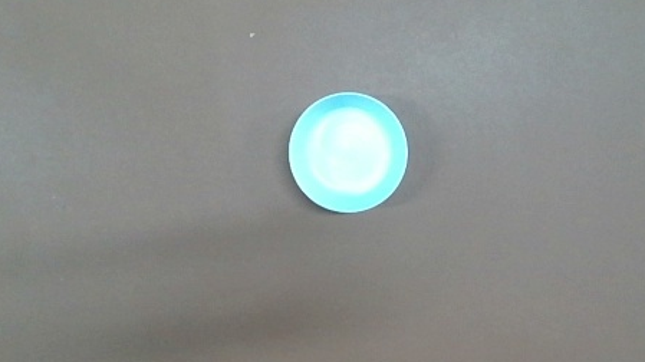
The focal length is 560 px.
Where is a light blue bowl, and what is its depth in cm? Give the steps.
Location: (348, 141)
Endpoints: (348, 92), (348, 211)
Size in pixels = 211 - 92 = 119 px
True size ≈ 12.3 cm
Depth = focal length × true size / size in pixels = 560 × 12.3 / 119 = 57.9 cm
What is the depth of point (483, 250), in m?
0.627
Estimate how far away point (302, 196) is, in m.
0.612
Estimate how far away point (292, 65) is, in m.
0.583
